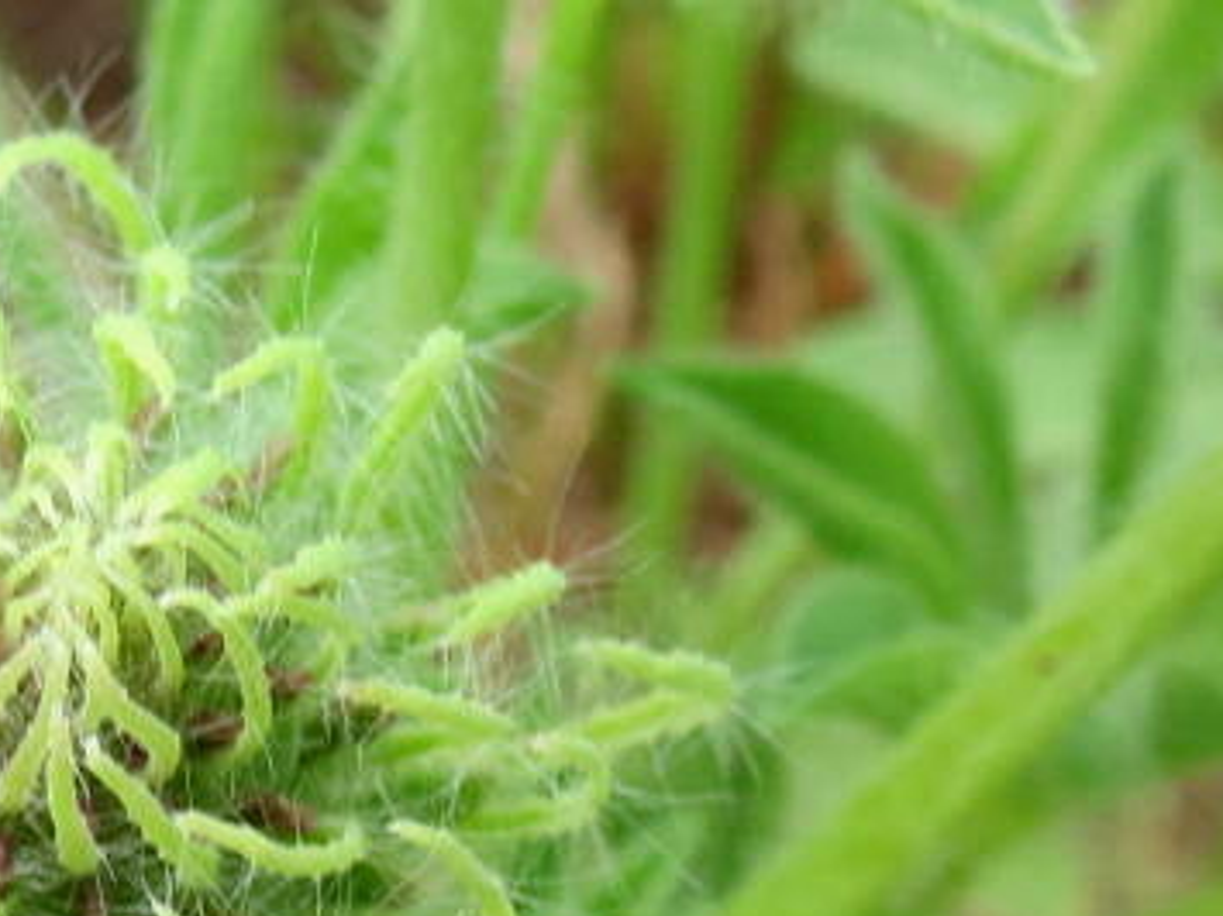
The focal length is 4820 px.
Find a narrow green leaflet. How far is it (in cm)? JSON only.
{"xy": [956, 366], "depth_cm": 20.4}
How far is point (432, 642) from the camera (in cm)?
16.3
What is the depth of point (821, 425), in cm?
20.2
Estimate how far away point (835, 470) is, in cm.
20.2
